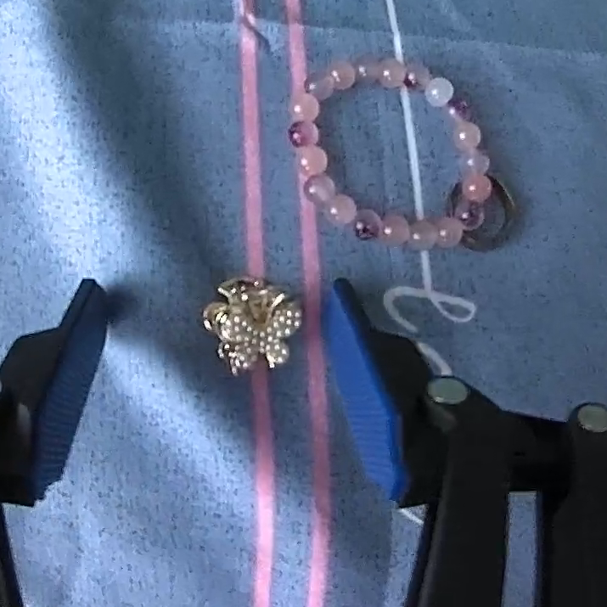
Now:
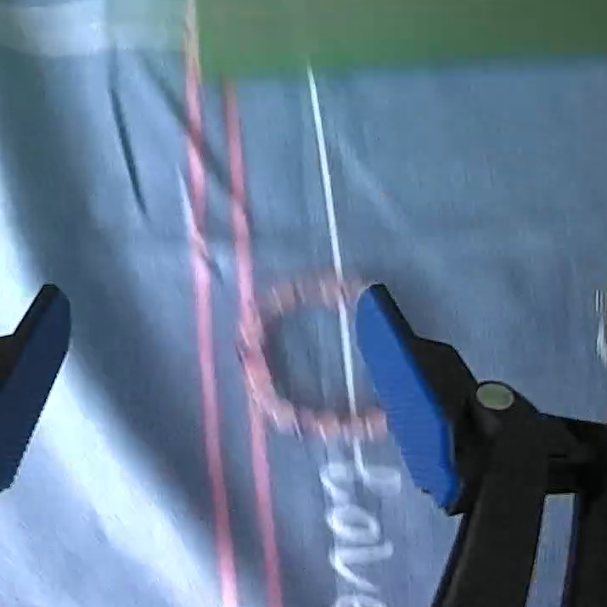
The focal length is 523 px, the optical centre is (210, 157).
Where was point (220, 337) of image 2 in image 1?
[267, 112]
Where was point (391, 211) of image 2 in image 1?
[452, 8]
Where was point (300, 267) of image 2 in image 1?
[358, 48]
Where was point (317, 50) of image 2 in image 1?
out of view
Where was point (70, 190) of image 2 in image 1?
out of view
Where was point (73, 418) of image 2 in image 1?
[83, 207]
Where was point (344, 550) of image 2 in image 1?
hidden
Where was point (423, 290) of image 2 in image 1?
[489, 90]
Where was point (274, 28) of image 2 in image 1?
out of view
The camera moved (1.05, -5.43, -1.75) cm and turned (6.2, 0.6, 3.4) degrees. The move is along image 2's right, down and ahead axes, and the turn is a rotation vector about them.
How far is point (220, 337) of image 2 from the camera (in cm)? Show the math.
Match in image 1: (267, 112)
Lens distortion: too large to triangulate
Depth by eye ≈ 15.9 cm
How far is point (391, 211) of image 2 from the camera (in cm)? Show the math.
Match in image 1: (452, 8)
Lens distortion: too large to triangulate
Depth by eye ≈ 17.2 cm
